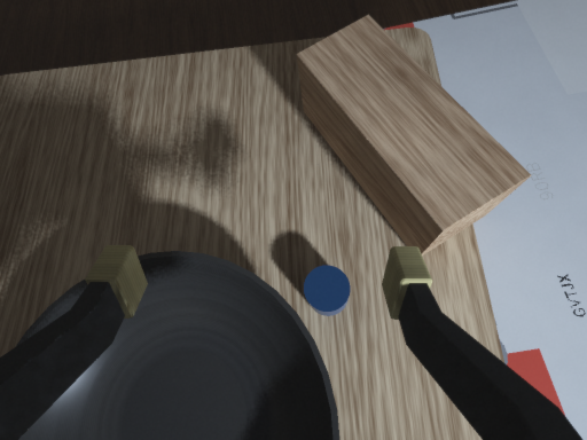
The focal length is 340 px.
What's the depth to the cylinder at <327, 290> (inches)?
Answer: In camera coordinates, the cylinder at <327, 290> has a depth of 7.6 in.
Please report the distance between the lens and the bowl at <196, 363>. Report lengths in inches.
Answer: The distance between the lens and the bowl at <196, 363> is 8.2 in.
Could you figure out which of the block at <404, 135> and the spot at <241, 246> is farther away?
Answer: Given the block at <404, 135> and the spot at <241, 246>, the farther one from the lens is the spot at <241, 246>.
Need depth of the spot at <172, 205> from the camera. Report lengths in inches.
Answer: The spot at <172, 205> appears at a camera distance of 10.0 in.
distance camera the spot at <154, 119>
Report lengths in inches.
Answer: The distance between the camera and the spot at <154, 119> comes out to 11.2 in.
More than 4 in between the camera and the spot at <424, 167>? (Y/N)
Answer: Y
Work out how far the spot at <235, 55> is from the camera's viewpoint. Report lengths in inches.
Answer: The depth of the spot at <235, 55> is 11.7 in.
